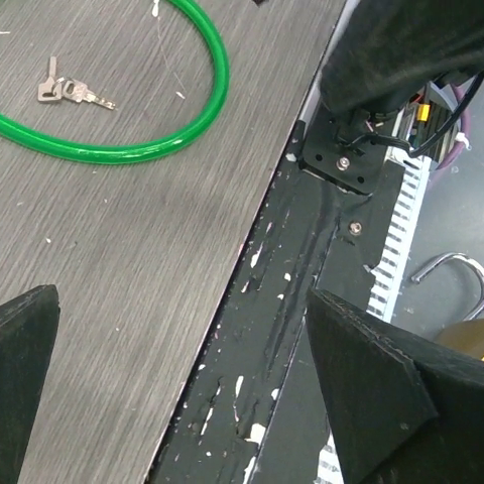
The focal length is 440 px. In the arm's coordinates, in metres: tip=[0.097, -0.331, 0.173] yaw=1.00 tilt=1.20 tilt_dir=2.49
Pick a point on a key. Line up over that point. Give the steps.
Key: at (50, 91)
Spot straight below the gripper: (134, 341)
Gap right in the image ≈ -0.073 m
Gap up in the image ≈ 0.182 m
Image right, in the arm's axes = (cos(yaw), sin(yaw)) = (cos(1.00), sin(1.00)) = (0.540, 0.841)
Image up, in the arm's axes = (-sin(yaw), cos(yaw)) = (-0.841, 0.540)
Move = gap right × image right + gap up × image up = -0.073 × (0.540, 0.841) + 0.182 × (-0.841, 0.540) = (-0.192, 0.037) m
Target = tip + move = (0.097, -0.331) + (-0.192, 0.037) = (-0.095, -0.294) m
Length of the move = √((-0.192)² + 0.037²) = 0.196 m
Lined up before the move (within 0.02 m)? 0.196 ≥ 0.02, so no
